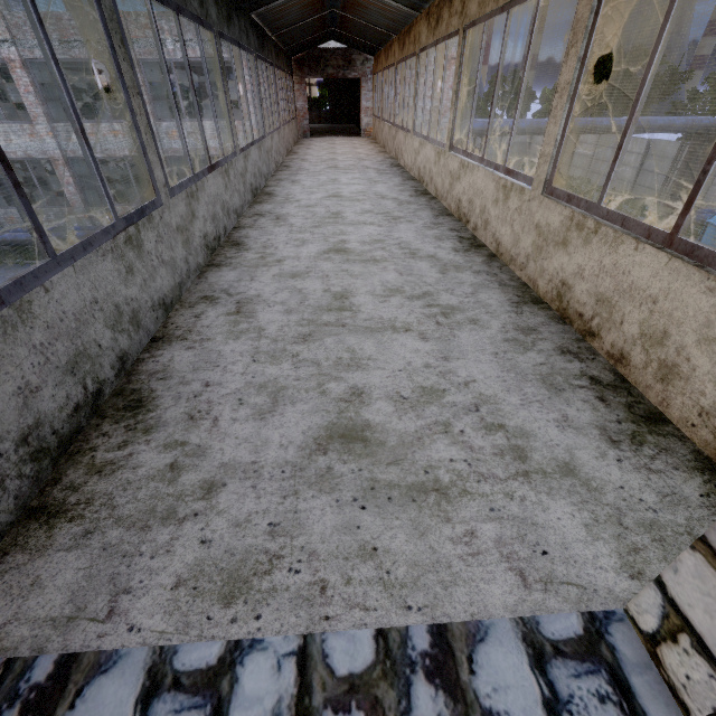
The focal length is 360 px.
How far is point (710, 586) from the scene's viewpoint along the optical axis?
100 cm

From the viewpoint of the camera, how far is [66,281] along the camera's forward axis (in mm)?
2006

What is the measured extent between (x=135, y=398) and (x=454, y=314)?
2.51 meters

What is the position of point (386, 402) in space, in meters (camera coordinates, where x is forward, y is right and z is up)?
(2.25, 0.18, -0.28)

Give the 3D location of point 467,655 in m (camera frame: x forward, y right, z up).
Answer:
(1.22, 0.37, -1.01)

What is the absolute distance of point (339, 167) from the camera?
32.0 ft

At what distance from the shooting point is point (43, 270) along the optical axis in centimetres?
185

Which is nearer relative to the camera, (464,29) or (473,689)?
(473,689)

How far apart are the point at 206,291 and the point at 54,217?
20967 millimetres

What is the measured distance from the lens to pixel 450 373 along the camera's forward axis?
2.48m

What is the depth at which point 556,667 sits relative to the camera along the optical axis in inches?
47.0

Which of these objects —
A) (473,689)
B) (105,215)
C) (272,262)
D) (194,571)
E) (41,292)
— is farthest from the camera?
(105,215)

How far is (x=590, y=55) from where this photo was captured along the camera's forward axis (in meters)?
2.70

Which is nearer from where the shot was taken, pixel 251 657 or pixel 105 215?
pixel 251 657

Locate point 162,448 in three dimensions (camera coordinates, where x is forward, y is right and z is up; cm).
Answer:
(197, -108, -50)

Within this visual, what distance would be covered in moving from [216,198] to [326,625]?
481 centimetres

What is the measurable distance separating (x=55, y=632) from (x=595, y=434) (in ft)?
8.54

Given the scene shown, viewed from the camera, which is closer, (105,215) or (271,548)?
(271,548)

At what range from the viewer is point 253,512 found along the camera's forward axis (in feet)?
5.44

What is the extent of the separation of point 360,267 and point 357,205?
113 inches

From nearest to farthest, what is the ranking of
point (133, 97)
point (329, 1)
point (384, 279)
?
point (133, 97) → point (384, 279) → point (329, 1)

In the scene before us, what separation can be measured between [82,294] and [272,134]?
29.3 feet

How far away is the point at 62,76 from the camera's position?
6.68 feet
